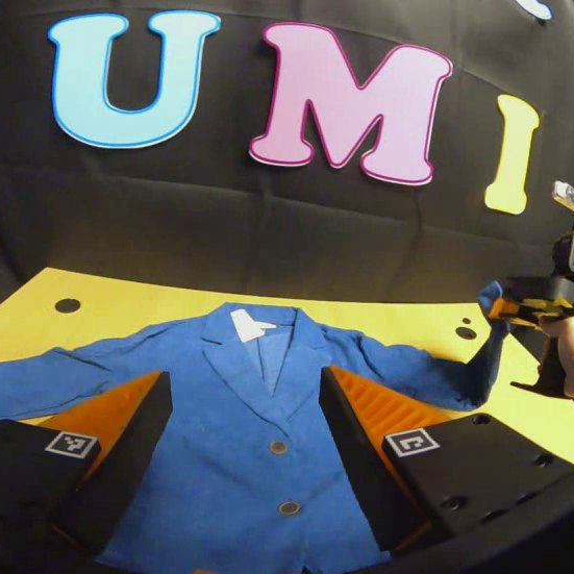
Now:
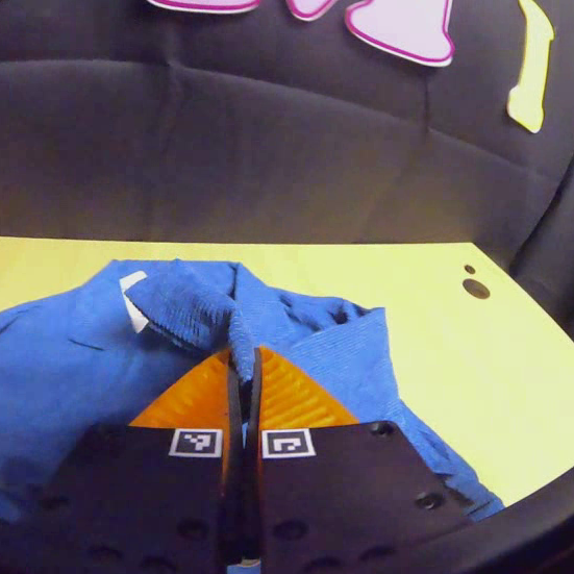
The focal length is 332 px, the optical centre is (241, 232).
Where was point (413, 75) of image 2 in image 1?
[406, 192]
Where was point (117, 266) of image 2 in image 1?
[228, 305]
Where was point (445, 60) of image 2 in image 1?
[426, 180]
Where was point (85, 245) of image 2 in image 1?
[206, 293]
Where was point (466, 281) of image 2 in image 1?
[458, 328]
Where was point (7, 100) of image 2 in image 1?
[168, 205]
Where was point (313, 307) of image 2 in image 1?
[340, 335]
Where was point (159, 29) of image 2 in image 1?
[259, 174]
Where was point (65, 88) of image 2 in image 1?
[205, 203]
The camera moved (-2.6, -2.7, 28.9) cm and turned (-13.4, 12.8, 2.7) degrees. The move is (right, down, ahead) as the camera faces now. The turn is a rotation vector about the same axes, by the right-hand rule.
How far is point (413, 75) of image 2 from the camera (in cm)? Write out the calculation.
Match in image 1: (406, 192)
Lens distortion: too large to triangulate
Depth ≈ 32.8 cm
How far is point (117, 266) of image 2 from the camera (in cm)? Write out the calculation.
Match in image 1: (228, 305)
Lens distortion: too large to triangulate
Depth ≈ 36.3 cm
